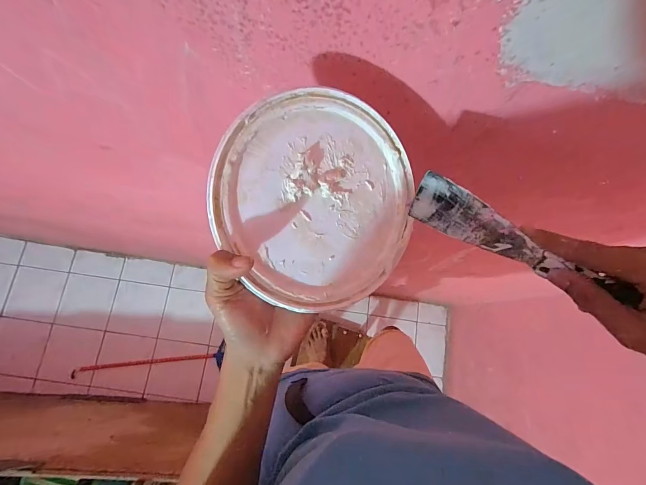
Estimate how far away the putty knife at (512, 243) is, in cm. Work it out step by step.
Edges: (416, 191), (641, 304)
Actual size parallel to the image plane ≈ 20.1 cm
Apparent size = sqrt((641 - 416)^2 + (304 - 191)^2) = 252 px
Focal length ≈ 330 px
Depth = focal length * actual size / apparent size = 330 * 20.1 / 252 = 26.3 cm
